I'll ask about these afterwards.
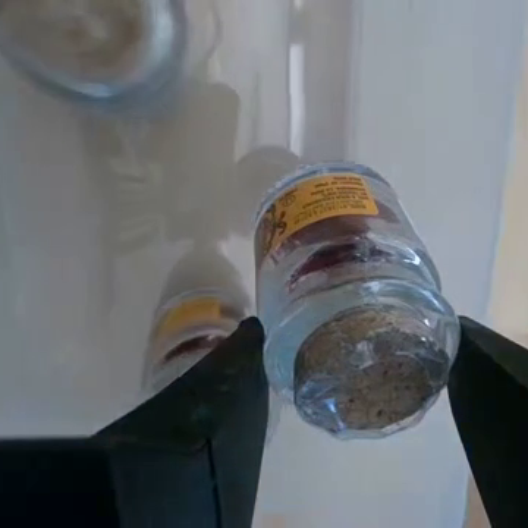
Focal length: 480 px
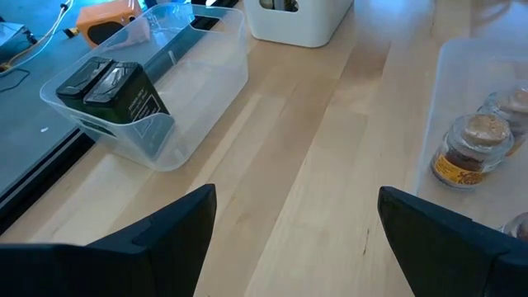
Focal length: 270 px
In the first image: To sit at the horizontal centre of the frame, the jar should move left.
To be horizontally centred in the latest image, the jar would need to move left.
